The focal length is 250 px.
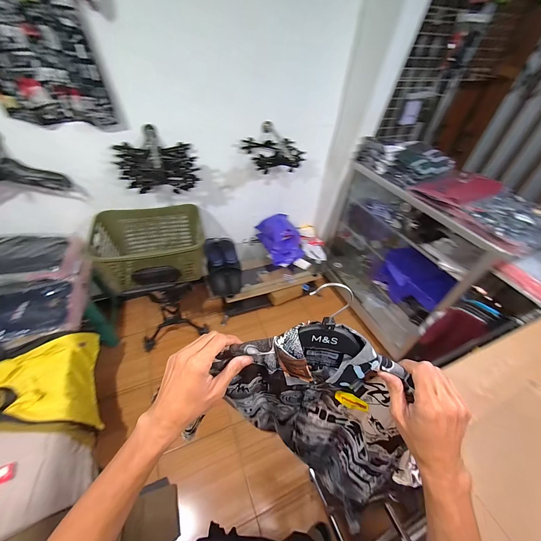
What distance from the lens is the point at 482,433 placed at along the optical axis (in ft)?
1.90

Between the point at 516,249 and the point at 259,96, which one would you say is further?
the point at 259,96

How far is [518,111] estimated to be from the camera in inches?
67.53

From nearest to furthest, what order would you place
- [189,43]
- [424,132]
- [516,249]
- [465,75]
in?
[516,249] < [189,43] < [465,75] < [424,132]

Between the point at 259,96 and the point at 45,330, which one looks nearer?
the point at 45,330

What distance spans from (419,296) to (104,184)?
188.3cm

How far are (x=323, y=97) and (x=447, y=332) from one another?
61.78 inches

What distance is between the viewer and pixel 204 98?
4.620ft

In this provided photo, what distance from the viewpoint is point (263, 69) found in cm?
147.4

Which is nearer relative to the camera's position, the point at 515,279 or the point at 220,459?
the point at 515,279

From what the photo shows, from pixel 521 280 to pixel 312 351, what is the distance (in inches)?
47.68

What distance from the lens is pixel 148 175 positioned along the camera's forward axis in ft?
3.82

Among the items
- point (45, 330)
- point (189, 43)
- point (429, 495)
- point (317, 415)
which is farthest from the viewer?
point (189, 43)

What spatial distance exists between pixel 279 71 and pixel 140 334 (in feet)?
6.34

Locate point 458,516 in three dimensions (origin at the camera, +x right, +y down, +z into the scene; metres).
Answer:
(0.220, 0.289, 0.289)

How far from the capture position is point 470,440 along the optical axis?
58.8 cm

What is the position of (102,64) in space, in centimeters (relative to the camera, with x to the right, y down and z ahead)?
(-67.2, -82.0, 98.3)

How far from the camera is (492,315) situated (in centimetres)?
111.3

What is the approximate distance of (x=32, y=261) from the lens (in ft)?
4.24

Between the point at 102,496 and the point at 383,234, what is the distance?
7.136ft

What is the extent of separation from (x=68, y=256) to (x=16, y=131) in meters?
0.58

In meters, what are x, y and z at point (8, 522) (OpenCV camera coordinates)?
(-0.748, 0.719, 0.702)

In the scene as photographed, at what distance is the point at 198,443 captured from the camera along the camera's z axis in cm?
130.8
